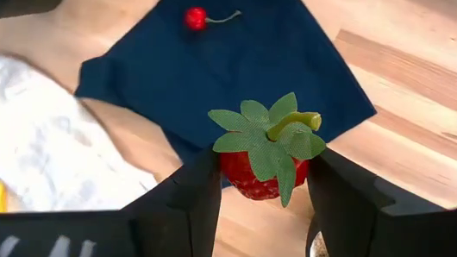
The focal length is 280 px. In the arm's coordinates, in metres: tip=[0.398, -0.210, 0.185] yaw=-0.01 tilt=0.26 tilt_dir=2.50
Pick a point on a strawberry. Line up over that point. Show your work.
Strawberry: at (260, 161)
Where the gripper would land: (268, 152)
Offset right in the picture ≈ 0.000 m
Offset up in the picture ≈ 0.004 m
Picture right, in the arm's axes = (cos(yaw), sin(yaw)) = (cos(-0.01), sin(-0.01)) = (1.000, -0.010)
Picture up, in the arm's axes = (-sin(yaw), cos(yaw)) = (0.010, 1.000)
Move = offset right * picture right + offset up * picture up = 0.000 * (1.000, -0.010) + 0.004 * (0.010, 1.000) = (0.000, 0.004) m
Goal = tip + move = (0.398, -0.210) + (0.000, 0.004) = (0.398, -0.206) m
Distance to move = sqrt(0.000^2 + 0.004^2) = 0.004 m
Already lined up (within 0.02 m)? 0.004 < 0.02, so yes
